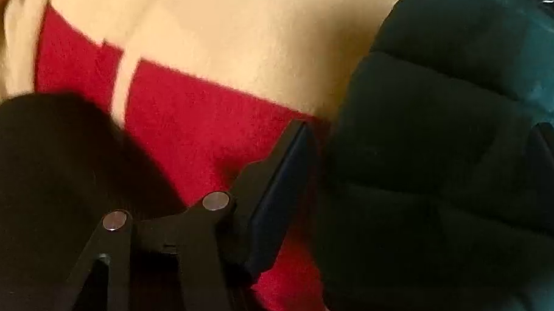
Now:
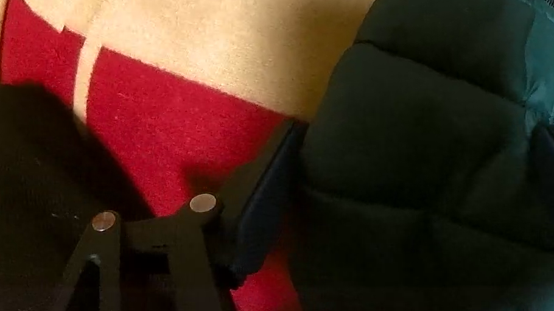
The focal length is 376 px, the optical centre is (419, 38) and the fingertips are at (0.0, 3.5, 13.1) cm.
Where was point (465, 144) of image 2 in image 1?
[468, 138]
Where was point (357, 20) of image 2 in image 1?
[372, 32]
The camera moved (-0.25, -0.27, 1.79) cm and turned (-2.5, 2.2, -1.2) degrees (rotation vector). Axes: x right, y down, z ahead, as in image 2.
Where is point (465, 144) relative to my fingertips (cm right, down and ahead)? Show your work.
Match in image 1: (468, 138)
Lens distortion: small
With the camera's turn undone = (468, 138) rotated by (2.5, -2.2, 1.2) degrees = (451, 121)
Shift in y = 121 - 144 = -23 px
Pixels from centre = 121 - 38 = 83 px
Depth = (focal length × move down - pixels from centre × move ahead) / shift = (376 × (-0.27) - 83 × 1.79) / (-23) = (-101.52 - 148.57) / (-23) = -250.09 / (-23) = 10.9 cm
Right of the camera = (x - centre x) × depth / focal length = (465 - 419) × 10.9 / 376 = 1.3 cm
Down from the camera = (y - centre y) × depth / focal length = (144 - 38) × 10.9 / 376 = 3.1 cm
From the fingertips = (right, down, depth) - fingertips = (1.3, 3.1, 10.9) - (0.0, 3.5, 13.1) = (1.3, -0.4, -2.2) cm
Between the fingers? yes
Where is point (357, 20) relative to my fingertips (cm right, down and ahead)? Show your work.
Match in image 1: (372, 32)
Lens distortion: small
With the camera's turn undone = (372, 32) rotated by (2.5, -2.2, 1.2) degrees = (357, 14)
Shift in y = 14 - 20 = -6 px, too small to triangulate
Estimated depth ≈ 13.6 cm
Right of the camera = (x - centre x) × depth / focal length = (357 - 419) × 13.6 / 376 = -2.2 cm
Down from the camera = (y - centre y) × depth / focal length = (20 - 38) × 13.6 / 376 = -0.7 cm
From the fingertips = (right, down, depth) - fingertips = (-2.2, -0.7, 13.6) - (0.0, 3.5, 13.1) = (-2.2, -4.2, 0.5) cm
Between the fingers? no
